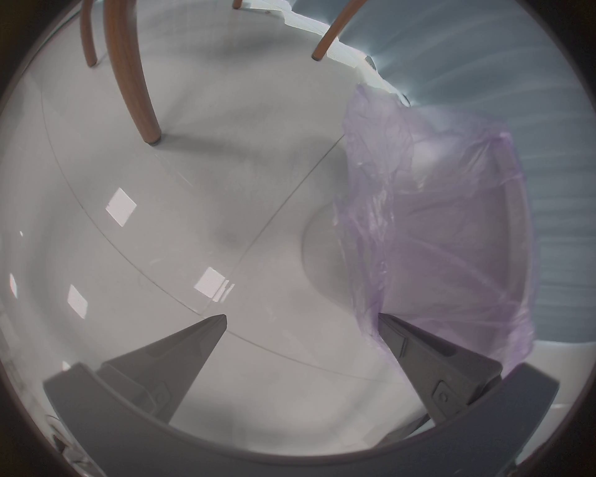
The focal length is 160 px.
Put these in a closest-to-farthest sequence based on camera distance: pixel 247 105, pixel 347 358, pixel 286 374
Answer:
1. pixel 247 105
2. pixel 286 374
3. pixel 347 358

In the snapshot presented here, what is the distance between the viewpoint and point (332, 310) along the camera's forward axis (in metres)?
0.288

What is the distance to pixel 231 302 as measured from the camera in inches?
8.22

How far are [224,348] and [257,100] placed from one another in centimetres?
40.4

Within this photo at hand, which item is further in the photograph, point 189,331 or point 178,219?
point 178,219

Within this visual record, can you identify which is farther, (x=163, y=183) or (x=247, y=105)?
(x=247, y=105)

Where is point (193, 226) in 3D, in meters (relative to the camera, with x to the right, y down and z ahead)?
(-0.136, -0.016, 0.187)

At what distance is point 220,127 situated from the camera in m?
0.195

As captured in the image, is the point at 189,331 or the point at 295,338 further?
the point at 295,338

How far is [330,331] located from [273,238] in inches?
8.48

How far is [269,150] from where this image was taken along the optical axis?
226mm

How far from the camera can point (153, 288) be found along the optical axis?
6.46 inches

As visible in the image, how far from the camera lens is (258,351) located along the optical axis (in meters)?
0.224

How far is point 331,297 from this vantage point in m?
0.284

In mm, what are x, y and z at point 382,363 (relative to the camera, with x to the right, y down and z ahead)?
(253, 372, 371)

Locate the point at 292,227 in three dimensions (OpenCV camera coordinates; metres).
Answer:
(-0.008, -0.017, 0.243)

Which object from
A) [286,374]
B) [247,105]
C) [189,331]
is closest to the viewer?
[189,331]

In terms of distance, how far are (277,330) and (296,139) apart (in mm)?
317

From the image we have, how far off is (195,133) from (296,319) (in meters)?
0.330

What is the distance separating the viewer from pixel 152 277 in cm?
16.4

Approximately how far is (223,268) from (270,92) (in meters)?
0.308

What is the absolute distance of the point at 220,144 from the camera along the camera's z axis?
0.197 meters

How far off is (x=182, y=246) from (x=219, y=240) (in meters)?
0.051
